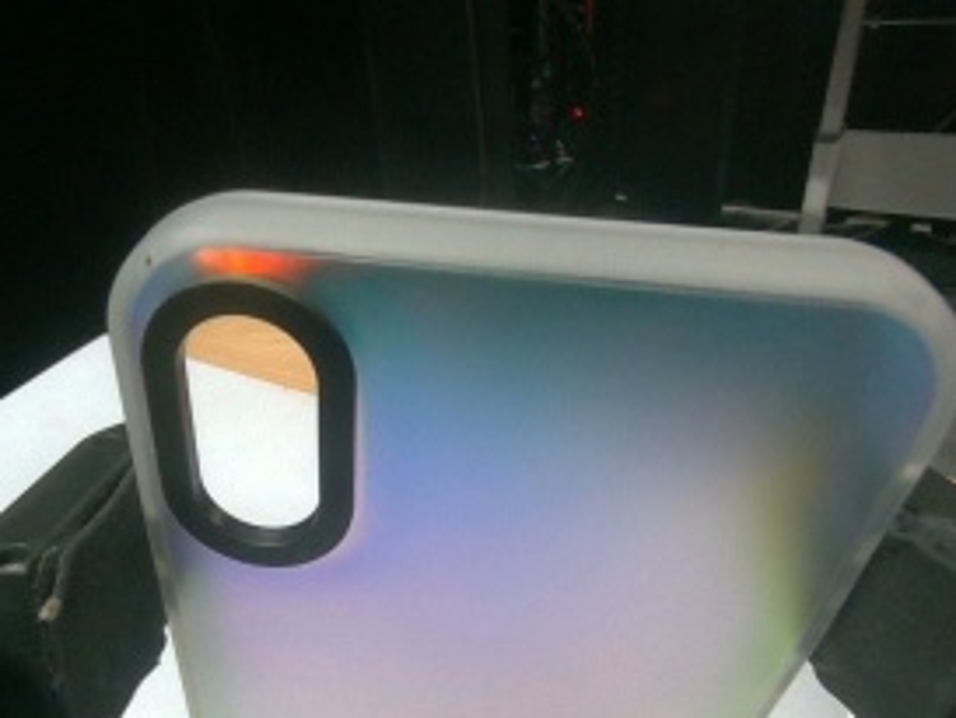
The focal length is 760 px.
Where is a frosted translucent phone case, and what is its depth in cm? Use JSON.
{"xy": [565, 544], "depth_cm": 7.1}
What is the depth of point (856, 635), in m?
0.08
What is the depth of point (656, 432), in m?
0.06
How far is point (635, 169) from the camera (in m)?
1.95
